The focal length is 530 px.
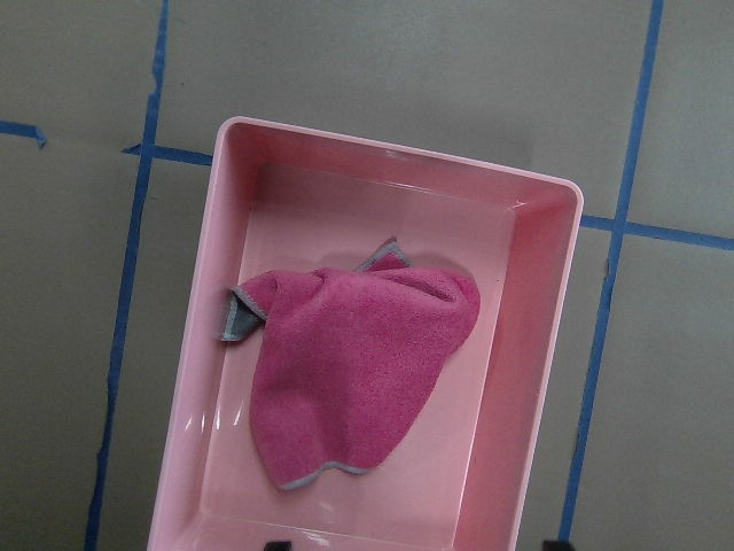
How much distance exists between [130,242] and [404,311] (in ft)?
0.77

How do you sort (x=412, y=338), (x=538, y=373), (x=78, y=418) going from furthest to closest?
(x=78, y=418)
(x=412, y=338)
(x=538, y=373)

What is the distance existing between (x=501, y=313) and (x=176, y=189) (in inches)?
11.45

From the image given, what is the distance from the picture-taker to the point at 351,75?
0.44 metres

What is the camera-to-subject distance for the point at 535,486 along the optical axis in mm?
467

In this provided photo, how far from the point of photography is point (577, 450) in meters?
0.47

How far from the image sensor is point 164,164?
1.434 ft

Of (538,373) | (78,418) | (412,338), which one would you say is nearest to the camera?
(538,373)

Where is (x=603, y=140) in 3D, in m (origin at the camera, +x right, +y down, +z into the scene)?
(0.202, -0.114, 0.456)

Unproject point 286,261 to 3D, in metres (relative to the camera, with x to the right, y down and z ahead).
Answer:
(-0.069, -0.011, 0.445)

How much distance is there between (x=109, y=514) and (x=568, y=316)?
1.403 feet

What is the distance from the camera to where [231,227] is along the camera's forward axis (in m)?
0.39

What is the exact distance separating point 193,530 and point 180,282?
0.20 m

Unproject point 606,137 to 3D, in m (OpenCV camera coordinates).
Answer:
(0.204, -0.117, 0.456)

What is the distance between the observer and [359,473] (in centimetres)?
45.4

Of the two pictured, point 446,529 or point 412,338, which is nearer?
point 412,338

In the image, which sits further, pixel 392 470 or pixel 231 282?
pixel 392 470

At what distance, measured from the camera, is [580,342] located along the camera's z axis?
463 mm

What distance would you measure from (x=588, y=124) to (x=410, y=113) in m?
0.15

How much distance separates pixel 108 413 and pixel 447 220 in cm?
32.8

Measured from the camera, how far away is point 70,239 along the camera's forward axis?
0.44 meters

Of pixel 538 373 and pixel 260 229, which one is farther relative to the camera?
pixel 260 229

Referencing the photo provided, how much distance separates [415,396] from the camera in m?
0.43
